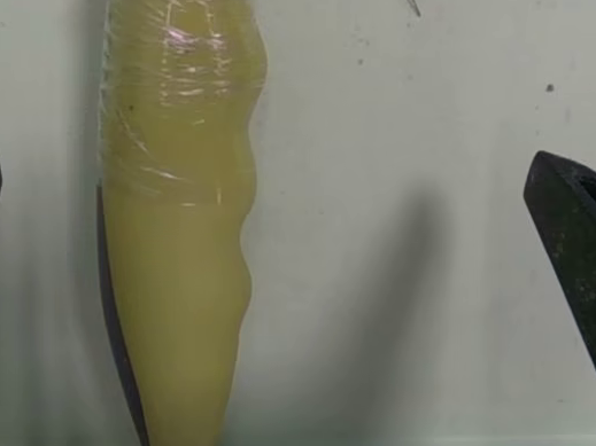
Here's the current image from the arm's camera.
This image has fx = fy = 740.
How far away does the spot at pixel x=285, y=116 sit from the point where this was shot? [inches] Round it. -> 6
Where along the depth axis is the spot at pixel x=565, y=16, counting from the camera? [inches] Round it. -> 6
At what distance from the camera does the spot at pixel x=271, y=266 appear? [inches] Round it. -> 6
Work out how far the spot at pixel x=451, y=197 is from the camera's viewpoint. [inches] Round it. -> 6
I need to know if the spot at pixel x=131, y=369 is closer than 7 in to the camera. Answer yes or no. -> yes
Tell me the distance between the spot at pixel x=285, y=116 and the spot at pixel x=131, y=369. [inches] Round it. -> 2
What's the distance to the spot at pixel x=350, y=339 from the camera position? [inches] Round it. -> 7
